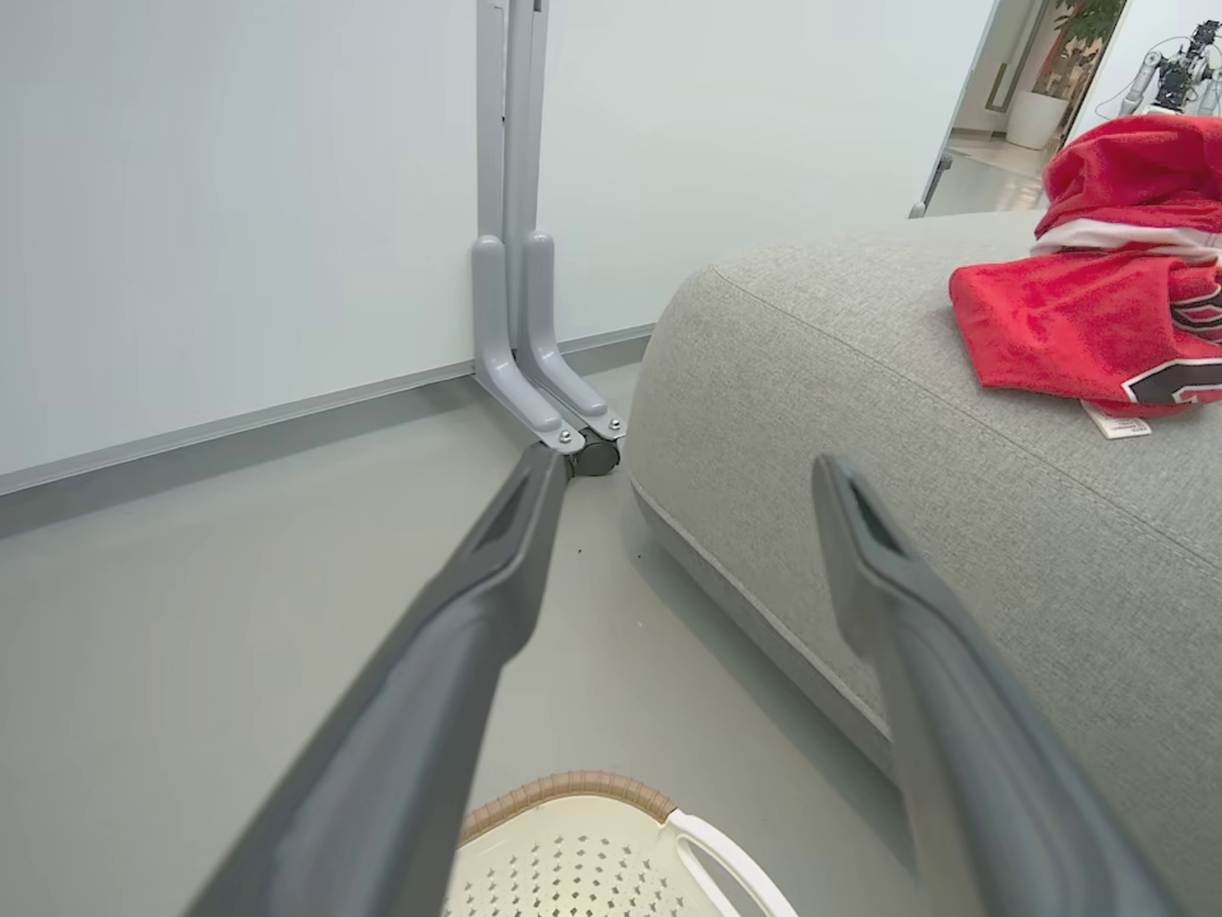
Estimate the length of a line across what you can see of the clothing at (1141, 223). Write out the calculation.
Real size ≈ 16.5 cm
Edge pixels: (1104, 410), (1164, 113)
Apparent size = √((1164 - 1104)² + (410 - 113)²) = 303 px
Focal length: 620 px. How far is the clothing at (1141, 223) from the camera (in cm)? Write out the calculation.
Distance = focal length · real size / apparent size = 620 · 16.5 / 303 = 33.8 cm
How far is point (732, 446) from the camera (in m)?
0.47
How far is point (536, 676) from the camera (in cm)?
53.3
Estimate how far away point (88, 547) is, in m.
0.56
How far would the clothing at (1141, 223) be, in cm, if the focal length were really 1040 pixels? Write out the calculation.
Distance = focal length · real size / apparent size = 1040 · 16.5 / 303 = 56.6 cm
